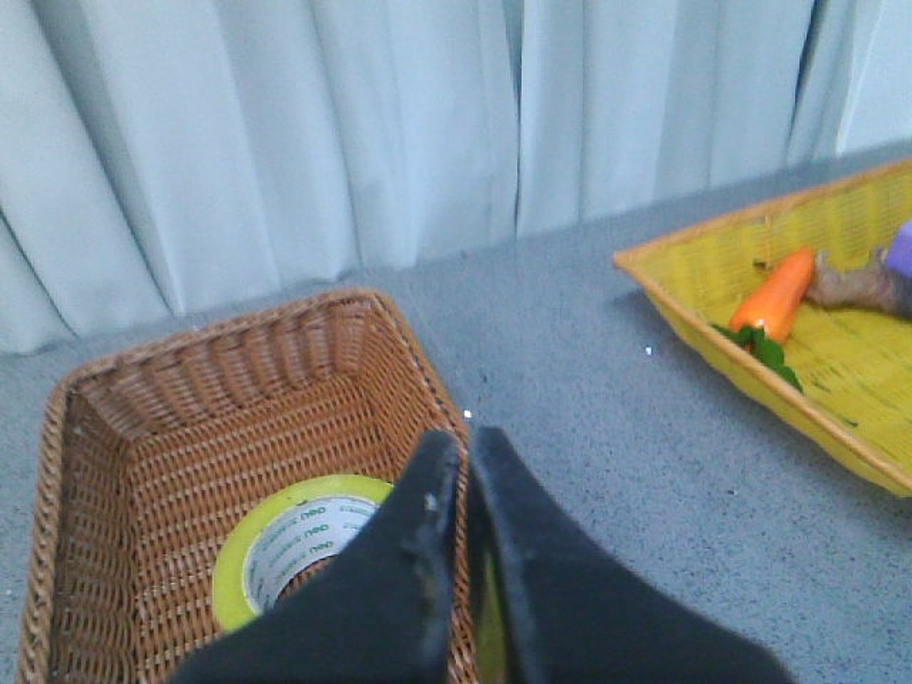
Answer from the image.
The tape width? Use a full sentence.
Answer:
A gripper closing on the tape needs an opening of about 4.5 cm.
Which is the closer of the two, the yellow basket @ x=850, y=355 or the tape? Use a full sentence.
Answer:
When the yellow basket @ x=850, y=355 and the tape are compared by distance to the camera, the closer is the tape.
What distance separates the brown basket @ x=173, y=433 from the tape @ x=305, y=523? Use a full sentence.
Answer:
A string stretched from the brown basket @ x=173, y=433 to the tape @ x=305, y=523 would measure 17.3 cm.
